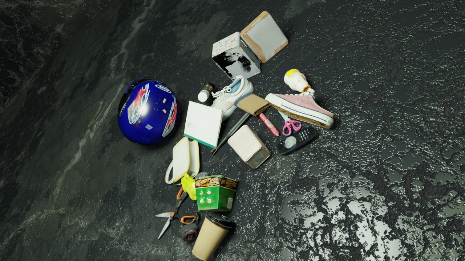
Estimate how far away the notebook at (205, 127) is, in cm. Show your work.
Endpoints: (206, 105), (199, 143)
True size ≈ 15.1 cm
Size in the image = √((206 − 199)² + (143 − 105)²) = 39 px
Focal length ≈ 330 px
Depth = focal length × true size / size in the image = 330 × 15.1 / 39 = 127.8 cm
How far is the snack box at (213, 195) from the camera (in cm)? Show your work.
Endpoints: (195, 188), (237, 188)
True size ≈ 13.6 cm
Size in the image = 237 − 195 = 42 px
Depth = focal length × true size / size in the image = 330 × 13.6 / 42 = 106.9 cm
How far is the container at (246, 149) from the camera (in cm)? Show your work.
Endpoints: (236, 131), (263, 162)
True size ≈ 13.7 cm
Size in the image = √((263 − 236)² + (162 − 131)²) = 41 px
Depth = focal length × true size / size in the image = 330 × 13.7 / 41 = 110.3 cm
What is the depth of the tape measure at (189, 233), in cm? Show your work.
Endpoints: (188, 224), (188, 241)
True size ≈ 5.8 cm
Size in the image = 241 − 224 = 17 px
Depth = focal length × true size / size in the image = 330 × 5.8 / 17 = 112.6 cm
